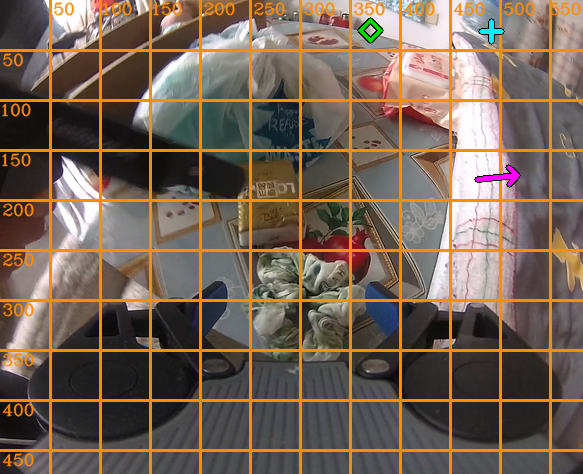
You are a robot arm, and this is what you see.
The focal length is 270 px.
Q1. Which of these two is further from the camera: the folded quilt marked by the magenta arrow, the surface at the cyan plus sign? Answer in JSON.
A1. {"estimate": "surface at the cyan plus sign"}

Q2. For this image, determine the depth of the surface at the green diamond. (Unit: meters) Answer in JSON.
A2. {"estimate_m": 1.518}

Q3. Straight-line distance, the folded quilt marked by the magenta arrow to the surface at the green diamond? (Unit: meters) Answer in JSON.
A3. {"estimate_m": 1.868}

